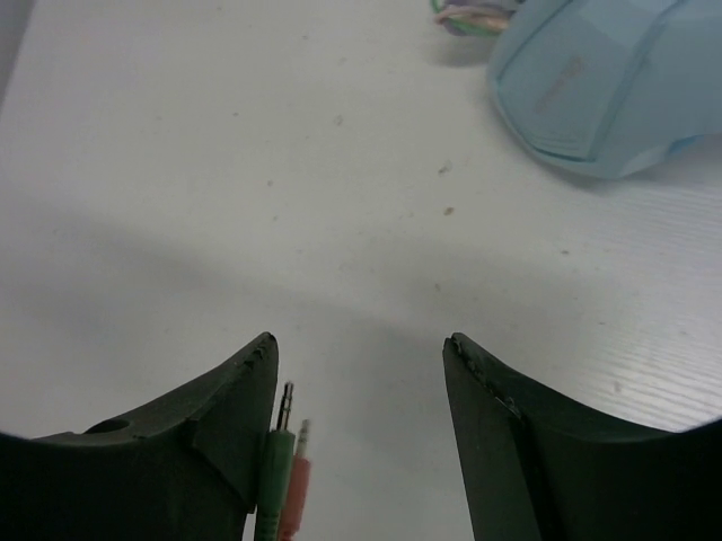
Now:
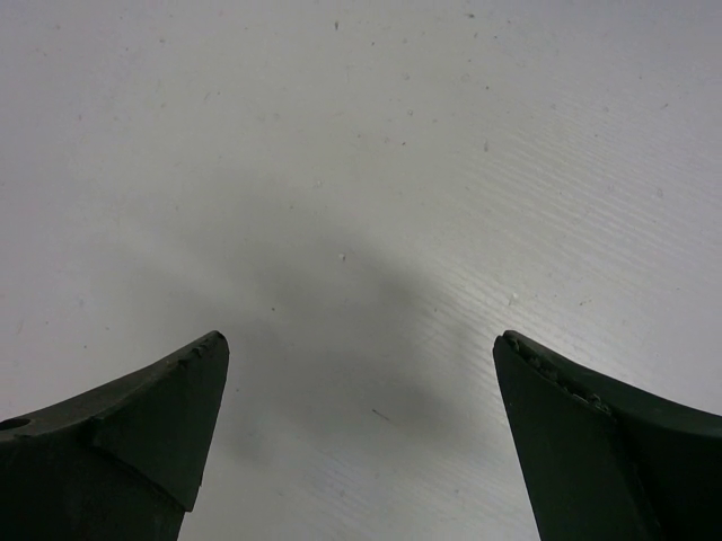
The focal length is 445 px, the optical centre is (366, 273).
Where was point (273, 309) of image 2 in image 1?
out of view
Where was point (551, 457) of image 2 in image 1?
on the gripper
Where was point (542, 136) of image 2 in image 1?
[679, 370]
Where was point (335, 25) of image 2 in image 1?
[436, 287]
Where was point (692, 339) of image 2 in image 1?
out of view
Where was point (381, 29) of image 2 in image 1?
[480, 284]
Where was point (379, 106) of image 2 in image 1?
hidden
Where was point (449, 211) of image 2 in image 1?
hidden
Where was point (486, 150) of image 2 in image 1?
[618, 393]
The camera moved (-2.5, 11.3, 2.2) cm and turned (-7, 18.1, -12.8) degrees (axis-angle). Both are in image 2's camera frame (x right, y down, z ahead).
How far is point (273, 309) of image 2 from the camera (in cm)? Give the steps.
Same point in image 1: out of view, so can't triangulate
Depth by eye ≈ 23.1 cm
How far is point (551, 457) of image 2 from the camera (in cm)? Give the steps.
Same point in image 1: it moves with the camera, so can't triangulate
Depth by eye ≈ 10.6 cm
